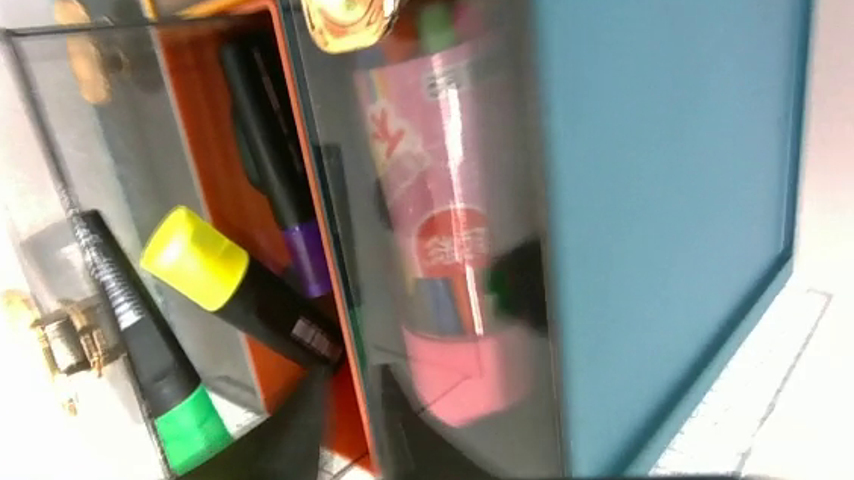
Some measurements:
Prompt: If this photo were mirrored left to right, would the small cap located at x=185, y=253 end up on the left half?
Response: No

Prompt: Sharing only one half of the picture, left or right, which half would mostly leave out the highlighter located at x=212, y=271?
Response: Right

